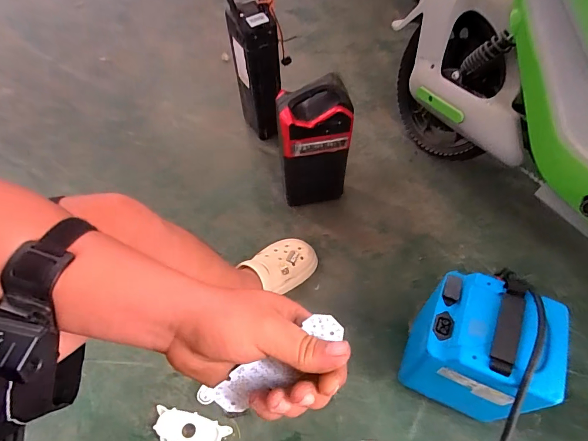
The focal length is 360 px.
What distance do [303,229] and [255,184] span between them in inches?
7.97

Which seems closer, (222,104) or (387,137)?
(387,137)

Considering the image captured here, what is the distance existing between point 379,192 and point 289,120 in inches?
15.14

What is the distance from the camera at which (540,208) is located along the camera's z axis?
947 mm

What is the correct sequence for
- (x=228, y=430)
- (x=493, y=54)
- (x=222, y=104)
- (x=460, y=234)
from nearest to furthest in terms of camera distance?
(x=228, y=430) → (x=493, y=54) → (x=460, y=234) → (x=222, y=104)

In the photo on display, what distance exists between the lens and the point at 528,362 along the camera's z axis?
490 mm

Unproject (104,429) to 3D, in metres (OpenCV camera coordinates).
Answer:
(-0.366, 0.405, 0.704)

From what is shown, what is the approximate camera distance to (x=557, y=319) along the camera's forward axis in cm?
52.4

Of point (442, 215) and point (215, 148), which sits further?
point (215, 148)

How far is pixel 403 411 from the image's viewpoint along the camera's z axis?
69.9cm

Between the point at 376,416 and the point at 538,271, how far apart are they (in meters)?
0.515

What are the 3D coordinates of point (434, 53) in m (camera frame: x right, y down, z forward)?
(0.340, -0.403, 0.861)

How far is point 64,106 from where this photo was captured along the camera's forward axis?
4.160 ft

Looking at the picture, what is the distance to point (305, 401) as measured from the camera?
228 millimetres

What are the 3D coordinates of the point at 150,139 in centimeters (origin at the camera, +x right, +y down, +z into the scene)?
(-45.3, -25.7, 115.0)

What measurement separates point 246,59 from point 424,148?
0.562 metres

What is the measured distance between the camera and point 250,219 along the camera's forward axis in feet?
3.143

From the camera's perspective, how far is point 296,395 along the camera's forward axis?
227 millimetres

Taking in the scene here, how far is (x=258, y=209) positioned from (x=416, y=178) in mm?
452

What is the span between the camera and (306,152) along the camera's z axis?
774 millimetres

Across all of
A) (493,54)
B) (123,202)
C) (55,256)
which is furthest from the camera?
(493,54)

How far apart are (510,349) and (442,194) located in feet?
1.772

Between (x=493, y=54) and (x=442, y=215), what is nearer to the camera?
(x=493, y=54)
